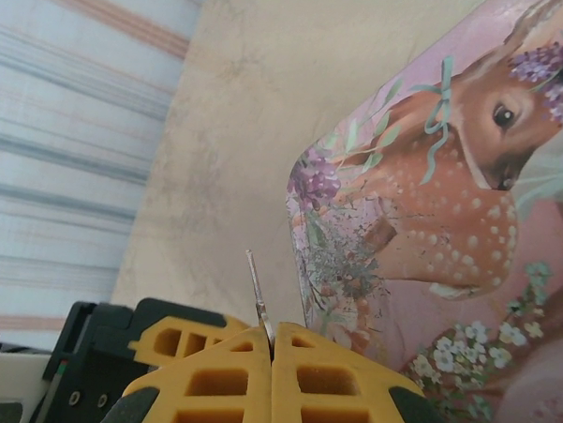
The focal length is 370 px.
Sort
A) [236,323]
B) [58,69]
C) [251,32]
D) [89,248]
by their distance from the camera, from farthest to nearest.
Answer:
[89,248], [58,69], [251,32], [236,323]

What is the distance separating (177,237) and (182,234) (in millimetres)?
15

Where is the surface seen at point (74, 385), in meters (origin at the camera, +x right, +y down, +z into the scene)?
(-0.083, 0.070, 0.145)

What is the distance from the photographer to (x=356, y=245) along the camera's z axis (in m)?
0.092

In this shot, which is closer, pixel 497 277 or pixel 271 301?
pixel 497 277

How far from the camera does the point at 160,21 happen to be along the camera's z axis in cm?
56.6

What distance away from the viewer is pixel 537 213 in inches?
2.51

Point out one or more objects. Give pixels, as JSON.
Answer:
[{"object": "key", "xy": [256, 288]}]

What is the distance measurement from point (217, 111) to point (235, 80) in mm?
41

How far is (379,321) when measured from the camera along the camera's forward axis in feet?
0.273

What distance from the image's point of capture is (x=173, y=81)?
60.6cm

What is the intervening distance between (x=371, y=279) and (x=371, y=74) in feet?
0.569

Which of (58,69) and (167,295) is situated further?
(58,69)

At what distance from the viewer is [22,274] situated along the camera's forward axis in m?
0.589

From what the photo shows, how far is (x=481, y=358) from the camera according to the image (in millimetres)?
66

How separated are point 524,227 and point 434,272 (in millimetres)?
18

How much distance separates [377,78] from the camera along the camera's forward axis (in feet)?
0.725

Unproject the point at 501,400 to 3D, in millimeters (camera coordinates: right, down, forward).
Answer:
(37, 32, 63)
